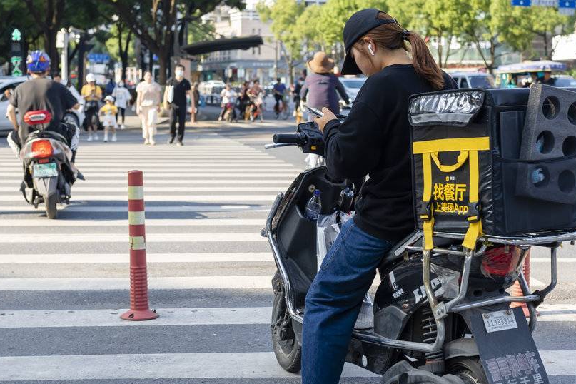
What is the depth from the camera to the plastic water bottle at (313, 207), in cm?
447.7
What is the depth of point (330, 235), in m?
4.367
